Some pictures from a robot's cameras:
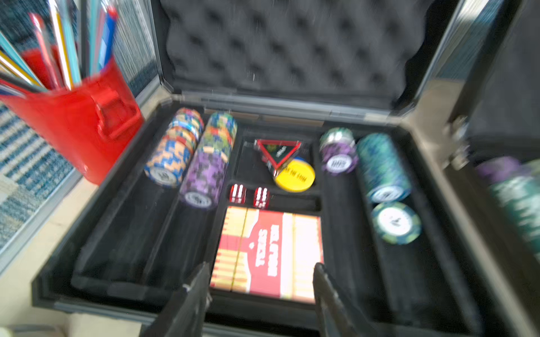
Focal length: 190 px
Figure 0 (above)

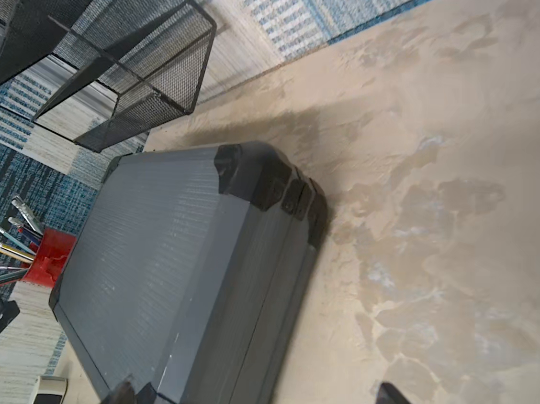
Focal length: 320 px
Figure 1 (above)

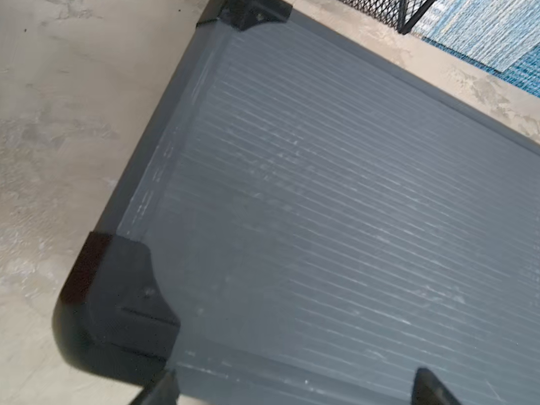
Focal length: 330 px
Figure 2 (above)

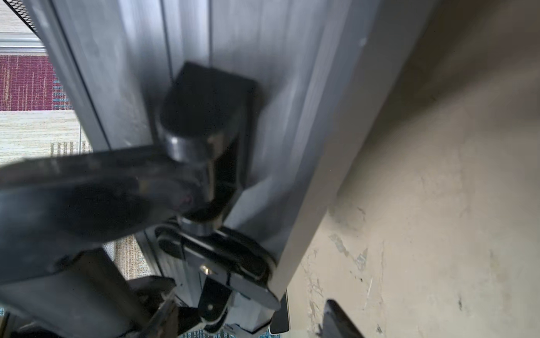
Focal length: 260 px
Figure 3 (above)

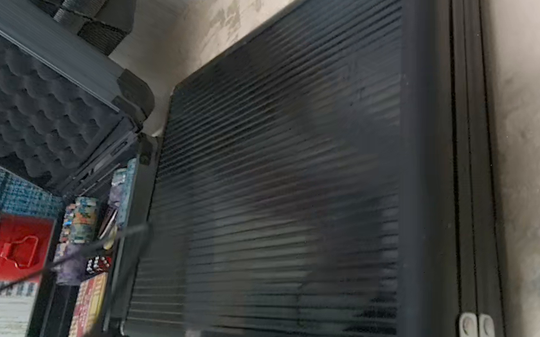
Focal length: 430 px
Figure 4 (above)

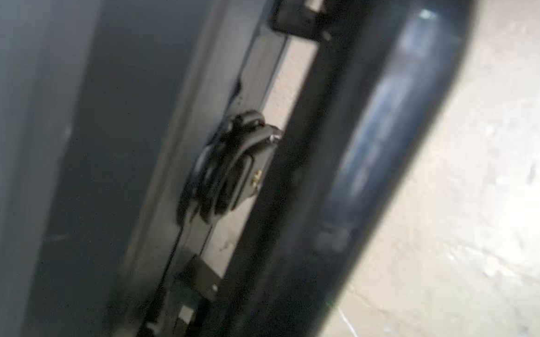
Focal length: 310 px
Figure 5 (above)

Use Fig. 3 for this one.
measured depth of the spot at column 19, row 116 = 0.571 metres
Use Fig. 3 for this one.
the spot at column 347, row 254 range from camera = 0.280 metres
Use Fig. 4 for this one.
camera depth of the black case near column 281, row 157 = 0.267 metres
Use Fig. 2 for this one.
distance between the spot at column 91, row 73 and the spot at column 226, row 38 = 0.139 metres
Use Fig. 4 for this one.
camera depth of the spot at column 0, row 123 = 0.664 metres
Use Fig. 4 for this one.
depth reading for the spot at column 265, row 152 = 0.284 metres
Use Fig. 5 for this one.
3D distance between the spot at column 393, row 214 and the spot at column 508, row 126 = 0.047 metres
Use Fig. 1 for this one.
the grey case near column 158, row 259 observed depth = 0.263 metres
